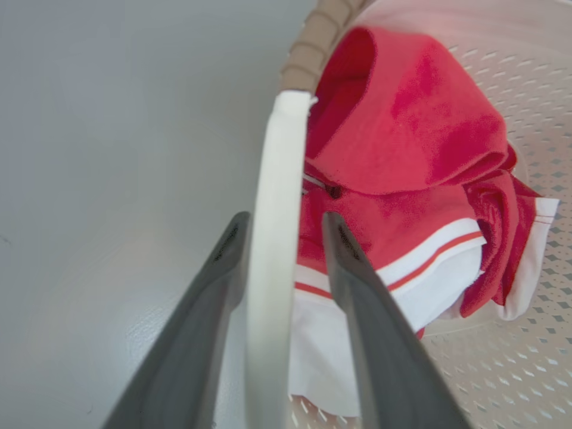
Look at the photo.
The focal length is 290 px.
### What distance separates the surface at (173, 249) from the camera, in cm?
22.0 cm

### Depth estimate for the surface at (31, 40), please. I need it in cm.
18.2 cm

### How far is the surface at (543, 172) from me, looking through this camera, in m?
0.224 m

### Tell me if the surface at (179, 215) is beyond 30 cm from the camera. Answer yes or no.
no

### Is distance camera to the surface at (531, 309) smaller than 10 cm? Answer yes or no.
no

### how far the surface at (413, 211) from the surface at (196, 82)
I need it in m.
0.178 m

